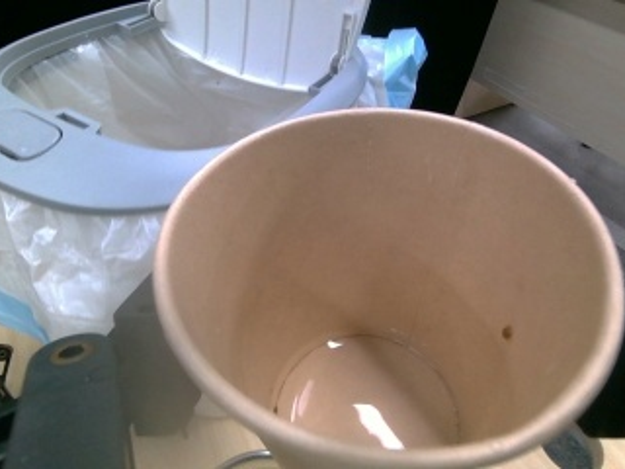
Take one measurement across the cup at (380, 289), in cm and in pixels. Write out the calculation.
Actual size ≈ 6.8 cm
Edge pixels: (155, 289), (622, 289)
Apparent size = 622 - 155 = 467 px
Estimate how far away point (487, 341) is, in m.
0.104
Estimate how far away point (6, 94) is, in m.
0.194
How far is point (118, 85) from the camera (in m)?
0.292
